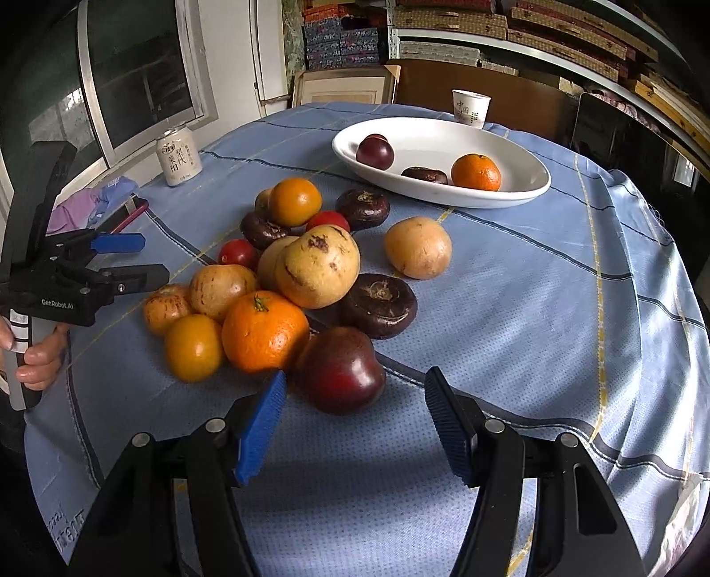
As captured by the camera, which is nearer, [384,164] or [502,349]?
[502,349]

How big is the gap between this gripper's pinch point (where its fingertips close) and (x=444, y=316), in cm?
6.8

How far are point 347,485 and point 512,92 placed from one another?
55.22 inches

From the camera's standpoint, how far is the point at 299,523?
0.09 m

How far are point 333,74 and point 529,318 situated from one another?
1600 mm

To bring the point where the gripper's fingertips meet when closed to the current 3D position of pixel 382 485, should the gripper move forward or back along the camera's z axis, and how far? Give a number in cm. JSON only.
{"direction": "back", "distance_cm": 2.9}

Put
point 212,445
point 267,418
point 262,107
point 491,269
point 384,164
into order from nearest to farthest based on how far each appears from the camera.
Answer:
point 212,445 → point 267,418 → point 491,269 → point 384,164 → point 262,107

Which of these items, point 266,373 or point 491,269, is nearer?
point 266,373

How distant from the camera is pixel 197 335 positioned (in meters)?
0.12

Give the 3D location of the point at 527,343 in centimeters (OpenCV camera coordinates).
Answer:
(10.5, 2.5, 14.5)

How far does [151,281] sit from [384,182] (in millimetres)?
201

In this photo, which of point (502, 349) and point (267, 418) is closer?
point (267, 418)

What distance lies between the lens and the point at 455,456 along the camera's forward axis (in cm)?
7.4

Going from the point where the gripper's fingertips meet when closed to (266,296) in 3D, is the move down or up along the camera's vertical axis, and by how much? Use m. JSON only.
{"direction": "up", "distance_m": 0.040}

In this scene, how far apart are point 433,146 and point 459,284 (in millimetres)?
266

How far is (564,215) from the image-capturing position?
238 millimetres

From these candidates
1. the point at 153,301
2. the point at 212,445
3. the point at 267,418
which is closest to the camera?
the point at 212,445

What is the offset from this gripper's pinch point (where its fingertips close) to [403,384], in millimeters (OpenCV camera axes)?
(23, 6, 6)

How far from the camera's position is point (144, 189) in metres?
0.35

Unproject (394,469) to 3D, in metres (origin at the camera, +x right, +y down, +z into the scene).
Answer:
(0.016, 0.075, 0.106)

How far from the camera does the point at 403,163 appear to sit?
294mm

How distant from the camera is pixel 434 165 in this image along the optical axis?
29.4cm

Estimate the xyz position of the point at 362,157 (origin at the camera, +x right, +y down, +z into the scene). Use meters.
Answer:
(0.005, -0.150, 0.254)

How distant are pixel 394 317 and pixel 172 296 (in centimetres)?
13.6

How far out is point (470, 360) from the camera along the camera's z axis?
0.462 feet

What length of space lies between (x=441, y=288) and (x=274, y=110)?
171.3 centimetres

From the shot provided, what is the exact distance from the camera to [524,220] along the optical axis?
22.6 cm
